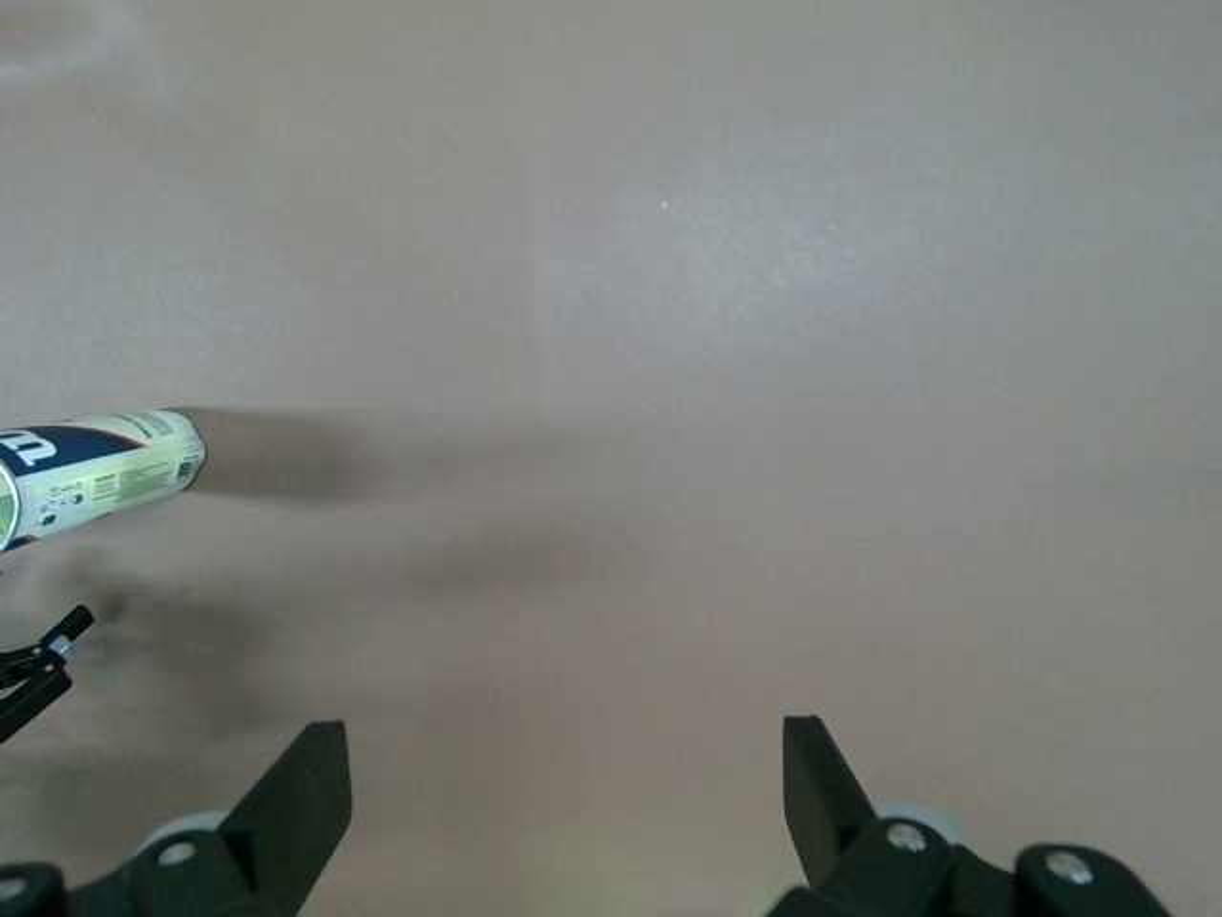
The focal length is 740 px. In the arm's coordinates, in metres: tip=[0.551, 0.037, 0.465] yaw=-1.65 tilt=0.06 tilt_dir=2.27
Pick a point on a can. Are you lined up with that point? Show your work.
Can: at (69, 472)
Spot straight below the gripper: (619, 446)
Offset right in the image: about -0.333 m
Offset up in the image: about 0.012 m, ignoring height (the point only appears below the landing spot because of the viewpoint)
Image right, in the arm's axes = (cos(yaw), sin(yaw)) = (cos(-1.65), sin(-1.65)) = (-0.079, -0.997)
Image up, in the arm's axes = (-sin(yaw), cos(yaw)) = (0.997, -0.079)
Move = offset right * image right + offset up * image up = -0.333 * (-0.079, -0.997) + 0.012 * (0.997, -0.079) = (0.038, 0.331) m
Goal = tip + move = (0.551, 0.037) + (0.038, 0.331) = (0.589, 0.368) m
Length of the move = sqrt(0.038^2 + 0.331^2) = 0.333 m
Lined up (within 0.02 m)? 0.333 >= 0.02, so no
